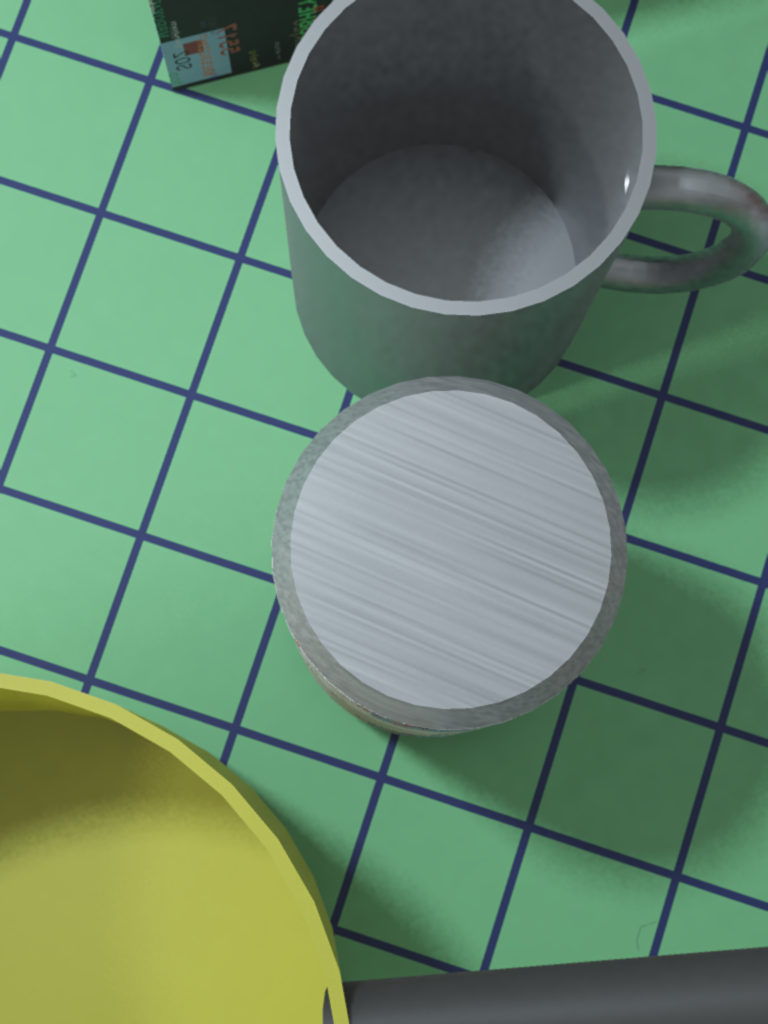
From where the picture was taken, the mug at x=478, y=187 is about 457 mm away.
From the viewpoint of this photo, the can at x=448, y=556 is 334 mm away.
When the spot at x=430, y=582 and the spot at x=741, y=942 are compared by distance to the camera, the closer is the spot at x=430, y=582.
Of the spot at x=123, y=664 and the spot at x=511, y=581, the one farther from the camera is the spot at x=123, y=664.
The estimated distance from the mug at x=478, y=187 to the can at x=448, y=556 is 159 mm.
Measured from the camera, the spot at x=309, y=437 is 449 mm away.
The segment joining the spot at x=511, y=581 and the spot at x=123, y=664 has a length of 145 mm.
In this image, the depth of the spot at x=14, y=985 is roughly 422 mm.
